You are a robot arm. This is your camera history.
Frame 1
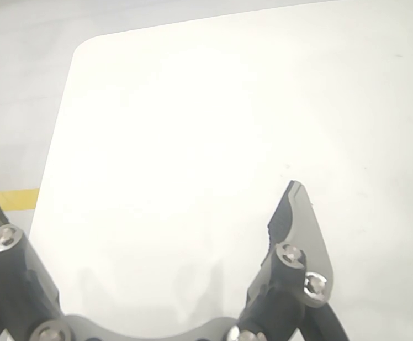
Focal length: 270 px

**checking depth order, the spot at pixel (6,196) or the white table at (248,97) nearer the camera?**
white table at (248,97)

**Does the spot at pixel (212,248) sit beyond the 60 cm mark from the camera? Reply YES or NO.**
NO

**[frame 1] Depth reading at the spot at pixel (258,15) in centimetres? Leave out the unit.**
51.4

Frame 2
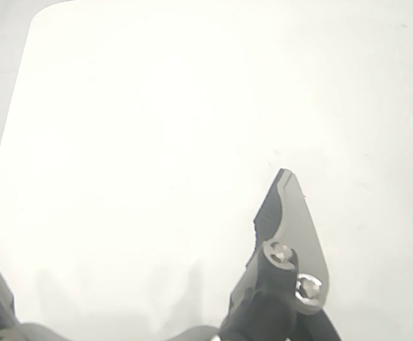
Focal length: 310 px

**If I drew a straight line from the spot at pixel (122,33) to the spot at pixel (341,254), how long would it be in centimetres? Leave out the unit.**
38.3

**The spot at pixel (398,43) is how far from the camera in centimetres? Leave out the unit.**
43.2

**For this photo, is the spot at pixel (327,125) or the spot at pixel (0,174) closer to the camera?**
spot at pixel (0,174)

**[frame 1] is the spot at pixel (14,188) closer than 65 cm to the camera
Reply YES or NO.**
NO

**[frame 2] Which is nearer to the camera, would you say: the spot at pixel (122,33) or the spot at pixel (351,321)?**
spot at pixel (351,321)

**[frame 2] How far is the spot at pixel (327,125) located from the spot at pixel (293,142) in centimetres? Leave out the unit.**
4.4

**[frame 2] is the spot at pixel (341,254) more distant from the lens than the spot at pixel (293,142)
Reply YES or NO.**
NO

